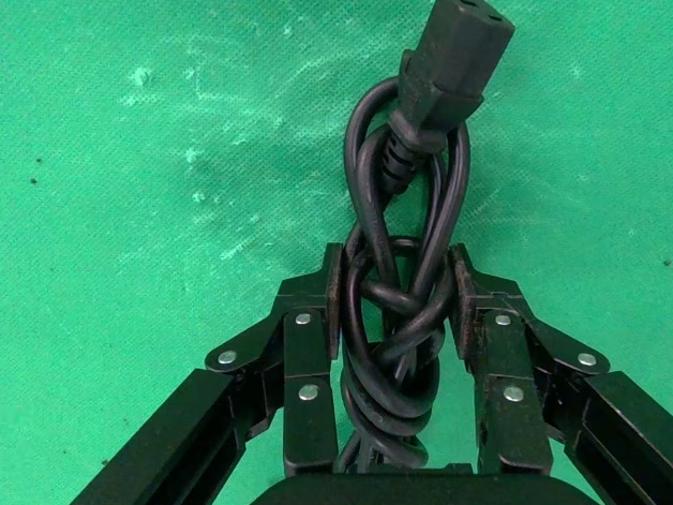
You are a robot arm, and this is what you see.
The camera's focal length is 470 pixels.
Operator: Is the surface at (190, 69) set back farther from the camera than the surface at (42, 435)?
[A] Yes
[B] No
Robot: [B]
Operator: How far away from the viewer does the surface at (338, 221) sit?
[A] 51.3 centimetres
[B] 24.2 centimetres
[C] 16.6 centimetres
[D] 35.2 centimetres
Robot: [C]
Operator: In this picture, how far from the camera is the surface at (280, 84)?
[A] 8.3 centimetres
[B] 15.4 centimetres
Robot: [B]
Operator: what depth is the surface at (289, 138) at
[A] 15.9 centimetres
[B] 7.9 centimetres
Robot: [A]
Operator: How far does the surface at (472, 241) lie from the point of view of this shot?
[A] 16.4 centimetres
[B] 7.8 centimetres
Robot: [A]
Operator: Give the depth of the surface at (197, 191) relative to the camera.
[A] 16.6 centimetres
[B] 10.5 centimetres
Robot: [A]
